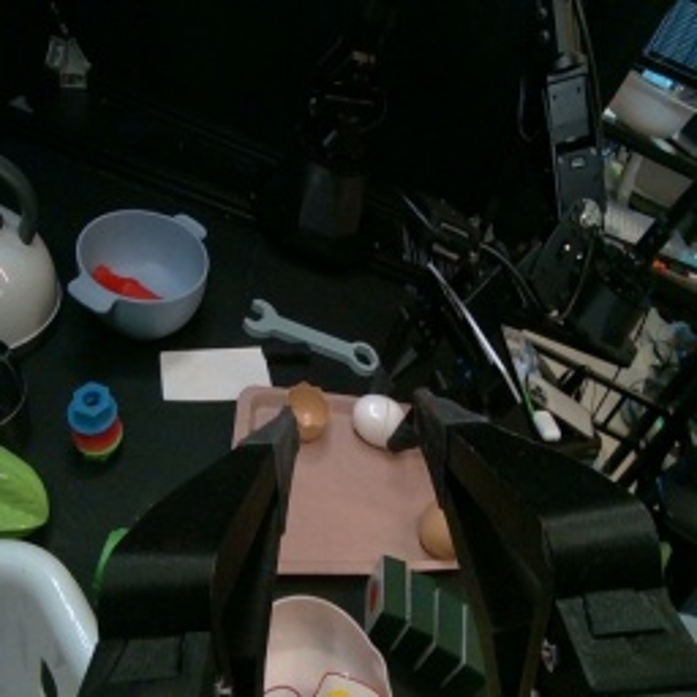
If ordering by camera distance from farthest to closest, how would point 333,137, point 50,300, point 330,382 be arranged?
point 333,137 → point 330,382 → point 50,300

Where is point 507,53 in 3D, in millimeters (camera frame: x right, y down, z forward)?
(248, -353, 665)

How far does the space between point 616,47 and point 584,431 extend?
530 millimetres

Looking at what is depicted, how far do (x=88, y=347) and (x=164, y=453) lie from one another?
0.370 ft

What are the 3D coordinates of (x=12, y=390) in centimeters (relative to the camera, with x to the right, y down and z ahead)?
(-25.1, 2.2, 31.4)

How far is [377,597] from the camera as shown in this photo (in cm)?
31.1

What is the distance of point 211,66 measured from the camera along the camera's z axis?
67.5cm

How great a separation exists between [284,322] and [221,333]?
0.237ft

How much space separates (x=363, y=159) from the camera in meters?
0.60

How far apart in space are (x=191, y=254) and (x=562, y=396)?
79.6 centimetres

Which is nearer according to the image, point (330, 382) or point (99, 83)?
point (330, 382)

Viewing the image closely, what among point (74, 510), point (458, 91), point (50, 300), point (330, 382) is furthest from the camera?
point (458, 91)

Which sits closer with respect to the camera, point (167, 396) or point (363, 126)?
point (167, 396)

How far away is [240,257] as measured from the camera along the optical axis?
1.792ft

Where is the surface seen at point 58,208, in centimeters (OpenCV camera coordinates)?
(-33.5, -12.4, 48.5)

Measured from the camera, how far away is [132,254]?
443 mm

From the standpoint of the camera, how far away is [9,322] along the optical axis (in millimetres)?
343

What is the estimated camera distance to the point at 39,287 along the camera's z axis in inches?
14.34

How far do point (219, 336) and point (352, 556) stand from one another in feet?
0.73

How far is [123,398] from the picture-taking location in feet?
1.22

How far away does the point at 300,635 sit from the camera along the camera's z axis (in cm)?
29.4

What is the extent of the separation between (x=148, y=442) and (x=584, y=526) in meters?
0.35

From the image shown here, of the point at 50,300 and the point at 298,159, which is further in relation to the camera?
the point at 298,159
